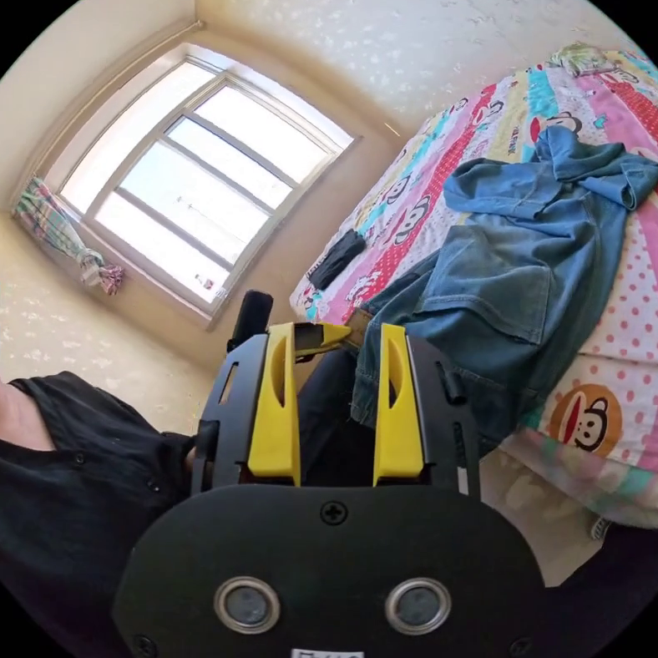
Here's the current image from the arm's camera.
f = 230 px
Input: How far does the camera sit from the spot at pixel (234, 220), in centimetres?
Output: Estimated at 143.9 cm.
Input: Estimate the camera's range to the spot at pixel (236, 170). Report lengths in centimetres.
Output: I'd say 137.8 cm.
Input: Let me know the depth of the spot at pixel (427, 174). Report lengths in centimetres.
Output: I'd say 63.4 cm.
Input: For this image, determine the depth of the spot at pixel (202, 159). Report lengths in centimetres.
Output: It's about 127.2 cm away.
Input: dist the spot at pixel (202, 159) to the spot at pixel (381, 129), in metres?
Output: Around 1.359 m, point to point.
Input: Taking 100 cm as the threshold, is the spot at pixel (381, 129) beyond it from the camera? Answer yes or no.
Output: yes
